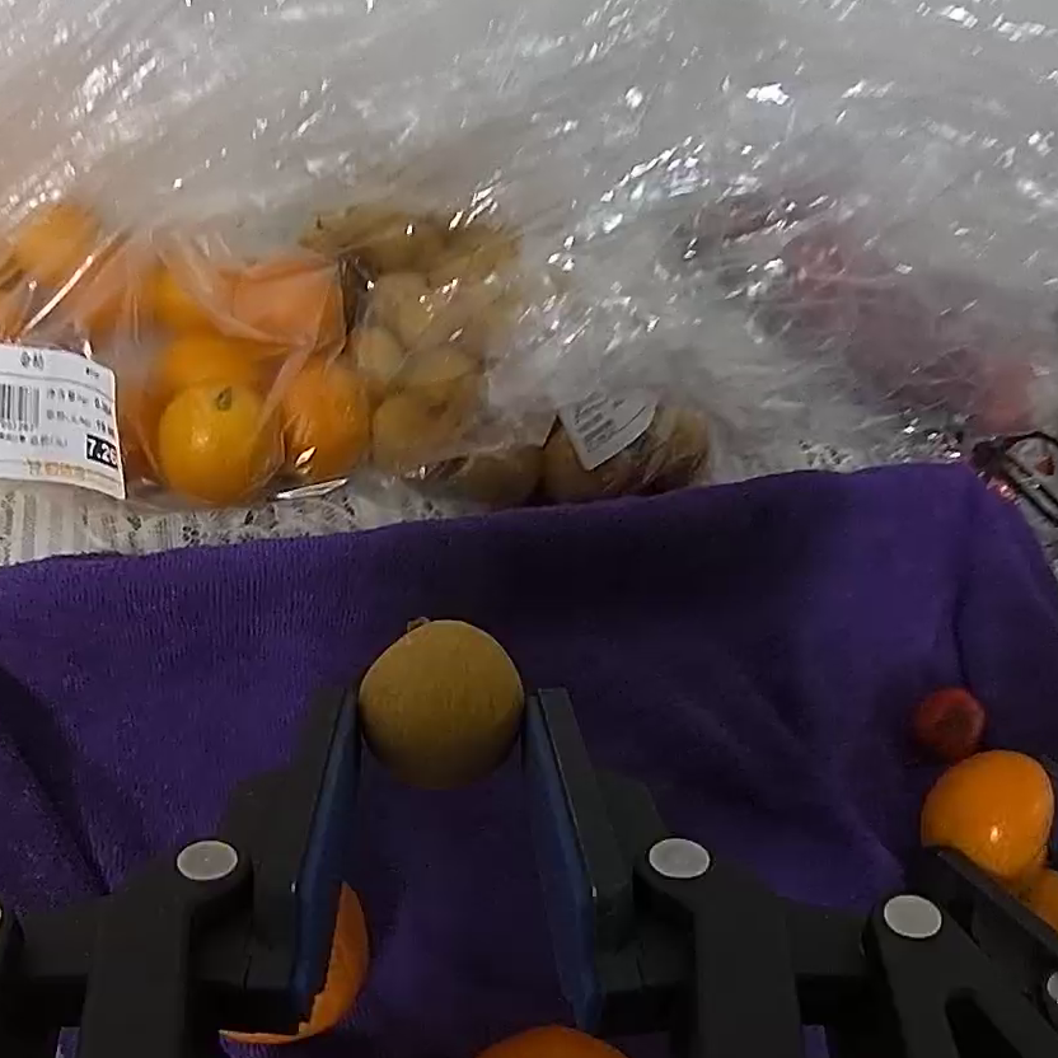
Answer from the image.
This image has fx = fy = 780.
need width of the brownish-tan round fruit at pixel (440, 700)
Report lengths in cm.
2.4 cm
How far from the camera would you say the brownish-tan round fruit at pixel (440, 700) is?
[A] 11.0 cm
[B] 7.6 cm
[A]
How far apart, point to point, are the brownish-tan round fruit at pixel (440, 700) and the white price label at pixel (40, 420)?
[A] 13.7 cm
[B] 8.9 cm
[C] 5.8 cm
[A]
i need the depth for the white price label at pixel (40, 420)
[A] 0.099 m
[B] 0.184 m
[B]
